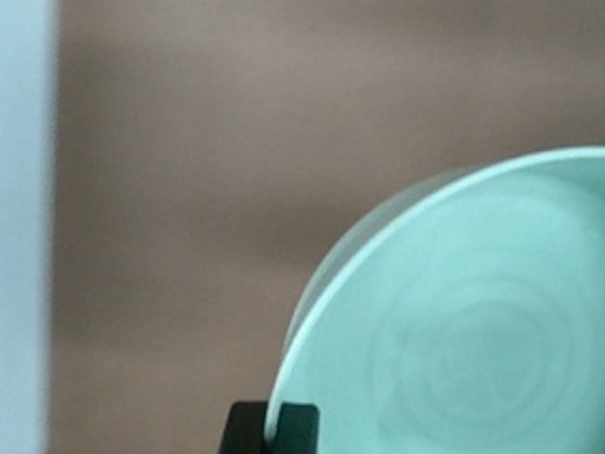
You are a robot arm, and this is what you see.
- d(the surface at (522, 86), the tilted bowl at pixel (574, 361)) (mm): 121
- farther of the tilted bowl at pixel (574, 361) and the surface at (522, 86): surface at (522, 86)
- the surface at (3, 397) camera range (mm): 291
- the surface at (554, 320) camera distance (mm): 212
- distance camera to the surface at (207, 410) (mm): 352
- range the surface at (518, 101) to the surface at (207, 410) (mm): 178
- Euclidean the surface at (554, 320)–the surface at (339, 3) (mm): 141
